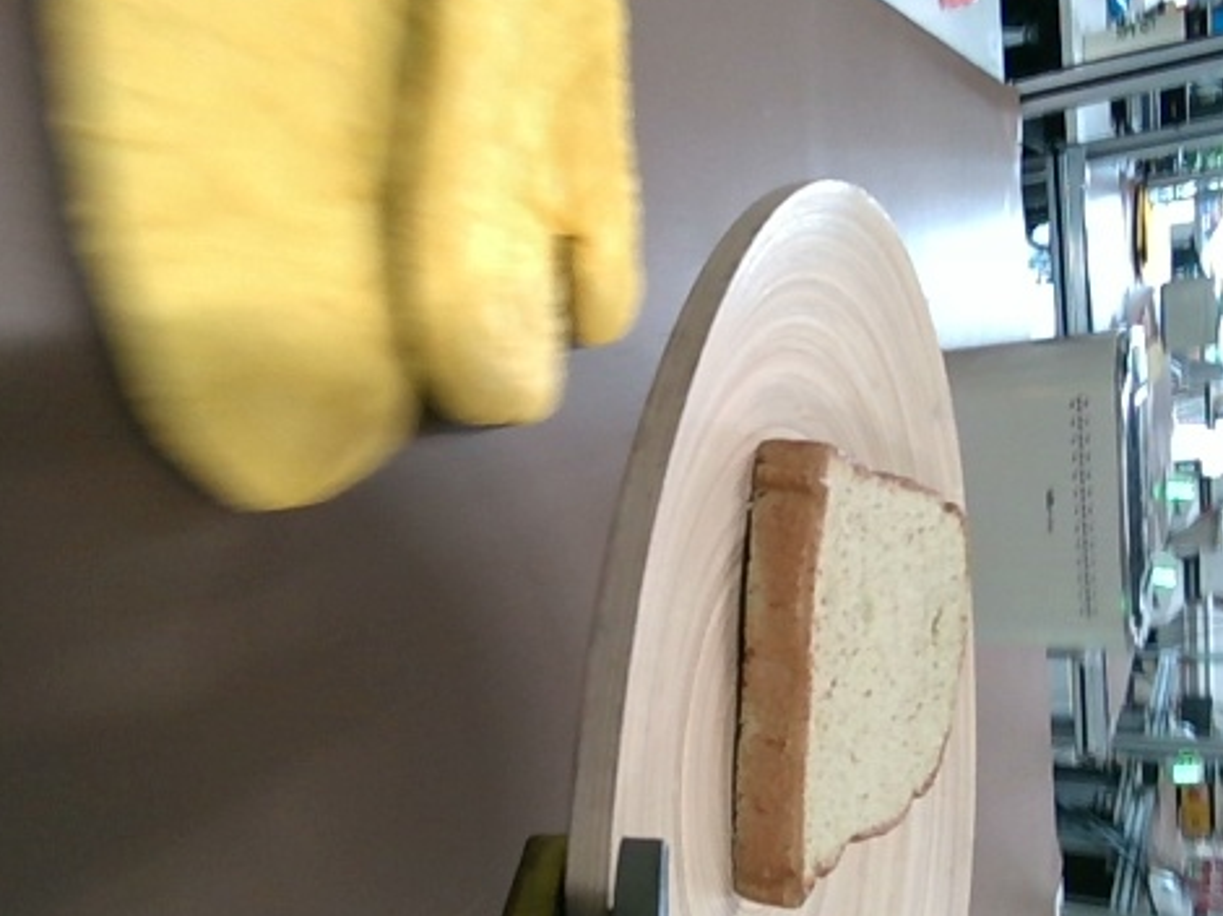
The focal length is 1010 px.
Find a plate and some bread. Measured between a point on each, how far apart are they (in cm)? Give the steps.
Plate: pixel (831, 391), depth ≈ 25.9 cm
Bread: pixel (860, 664), depth ≈ 24.7 cm
Offset in the image plane ≈ 6.9 cm
Depth offset = 25.9 - 24.7 = 1.2 cm
Distance = sqrt(offset in the image plane^2 + depth offset^2) = sqrt(6.9^2 + 1.2^2) = 7.0 cm
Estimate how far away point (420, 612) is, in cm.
35.4
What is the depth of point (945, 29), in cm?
101.0
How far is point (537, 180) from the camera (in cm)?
37.3
